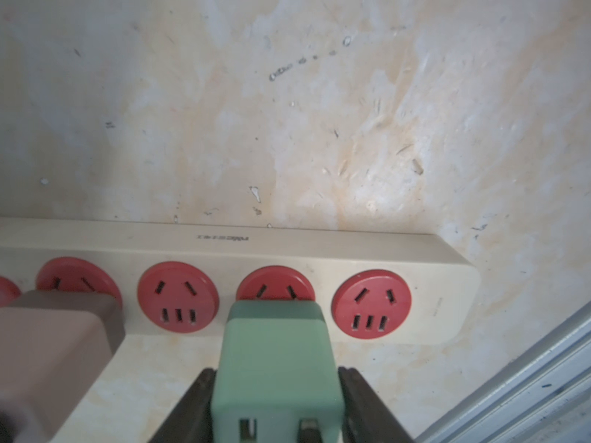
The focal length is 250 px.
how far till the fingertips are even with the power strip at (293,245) 3.8 cm
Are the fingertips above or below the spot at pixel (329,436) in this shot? above
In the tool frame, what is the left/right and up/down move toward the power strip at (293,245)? right by 1.0 cm and up by 3.2 cm
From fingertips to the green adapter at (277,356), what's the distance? 1.6 cm
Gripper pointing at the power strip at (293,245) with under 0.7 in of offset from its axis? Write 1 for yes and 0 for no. 0
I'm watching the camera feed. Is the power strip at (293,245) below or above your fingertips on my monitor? above
